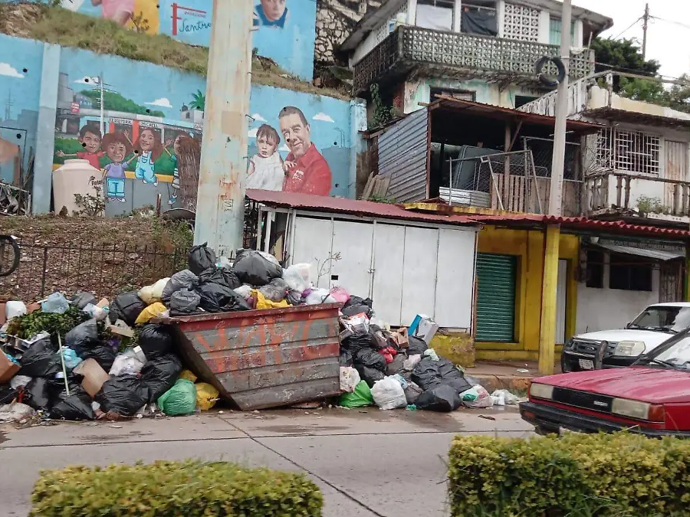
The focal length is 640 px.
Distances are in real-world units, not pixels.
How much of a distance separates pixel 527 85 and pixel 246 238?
13.9 m

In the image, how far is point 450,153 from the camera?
18919 mm

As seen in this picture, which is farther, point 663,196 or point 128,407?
point 663,196

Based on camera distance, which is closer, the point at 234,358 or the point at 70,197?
the point at 234,358

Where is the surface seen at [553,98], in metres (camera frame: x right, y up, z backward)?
(5.96, 4.60, -18.93)

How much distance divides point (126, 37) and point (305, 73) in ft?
22.7

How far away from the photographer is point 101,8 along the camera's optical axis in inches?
879

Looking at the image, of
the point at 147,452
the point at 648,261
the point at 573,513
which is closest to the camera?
the point at 573,513

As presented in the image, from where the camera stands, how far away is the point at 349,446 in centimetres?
635

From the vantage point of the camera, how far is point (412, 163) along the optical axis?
17237 mm

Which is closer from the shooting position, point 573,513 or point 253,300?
point 573,513

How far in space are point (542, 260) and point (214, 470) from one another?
13.1 m

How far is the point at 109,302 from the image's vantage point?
9539 millimetres

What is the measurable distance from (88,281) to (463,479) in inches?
390

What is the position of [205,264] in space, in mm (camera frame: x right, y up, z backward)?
(-2038, -89, -9251)

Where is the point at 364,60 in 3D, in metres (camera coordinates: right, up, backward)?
(0.70, 7.19, -23.49)

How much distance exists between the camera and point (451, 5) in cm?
2264

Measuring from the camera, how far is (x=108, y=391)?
7270 millimetres

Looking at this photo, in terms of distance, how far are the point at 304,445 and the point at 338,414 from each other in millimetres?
1974

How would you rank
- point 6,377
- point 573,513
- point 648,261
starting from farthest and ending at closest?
point 648,261
point 6,377
point 573,513

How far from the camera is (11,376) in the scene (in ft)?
23.7

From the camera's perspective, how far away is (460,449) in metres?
3.41

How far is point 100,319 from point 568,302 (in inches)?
445
